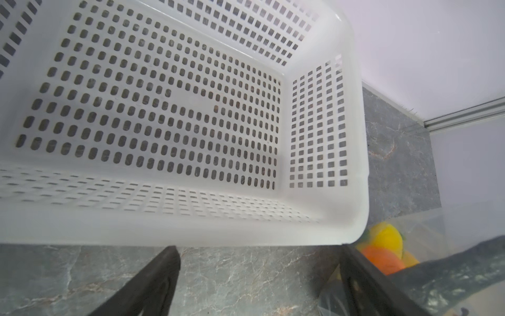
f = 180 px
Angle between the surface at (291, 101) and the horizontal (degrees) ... 69
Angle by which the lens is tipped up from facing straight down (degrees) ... 29
